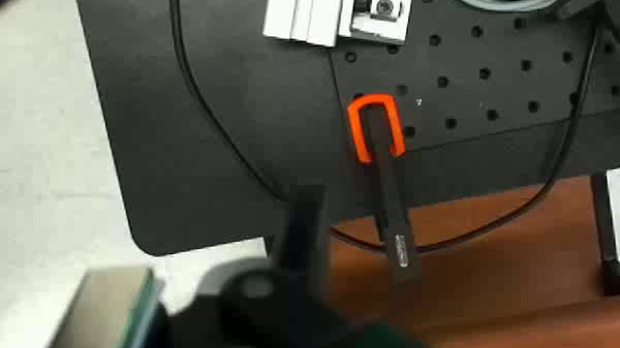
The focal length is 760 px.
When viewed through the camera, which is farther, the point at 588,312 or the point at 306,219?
the point at 588,312

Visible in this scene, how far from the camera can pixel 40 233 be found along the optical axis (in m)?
1.535

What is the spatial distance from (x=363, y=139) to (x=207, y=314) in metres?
0.371

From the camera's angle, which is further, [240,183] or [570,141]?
[240,183]

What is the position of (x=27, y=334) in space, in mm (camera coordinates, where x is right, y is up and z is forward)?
(-536, -305, 1571)

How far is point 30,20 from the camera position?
4.768 feet

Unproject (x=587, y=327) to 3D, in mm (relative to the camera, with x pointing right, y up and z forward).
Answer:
(168, -94, 449)

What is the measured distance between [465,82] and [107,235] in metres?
1.171

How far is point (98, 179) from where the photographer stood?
1.509 metres

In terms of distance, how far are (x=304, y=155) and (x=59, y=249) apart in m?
1.147

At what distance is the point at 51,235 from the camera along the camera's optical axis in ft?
5.034

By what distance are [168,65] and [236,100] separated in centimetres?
4.8

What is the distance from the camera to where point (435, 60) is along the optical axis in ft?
1.559

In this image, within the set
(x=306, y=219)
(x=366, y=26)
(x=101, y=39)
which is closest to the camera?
(x=306, y=219)

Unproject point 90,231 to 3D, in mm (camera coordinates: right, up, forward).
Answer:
(-413, -107, 1529)

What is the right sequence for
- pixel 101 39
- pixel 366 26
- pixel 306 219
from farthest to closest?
1. pixel 101 39
2. pixel 366 26
3. pixel 306 219

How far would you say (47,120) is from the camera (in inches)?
58.73

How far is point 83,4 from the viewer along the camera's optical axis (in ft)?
1.631

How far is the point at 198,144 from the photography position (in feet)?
1.665

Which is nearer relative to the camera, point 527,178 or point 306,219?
point 306,219

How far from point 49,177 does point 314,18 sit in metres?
1.190

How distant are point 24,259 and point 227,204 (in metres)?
1.147

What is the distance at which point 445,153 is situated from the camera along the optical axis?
491 mm
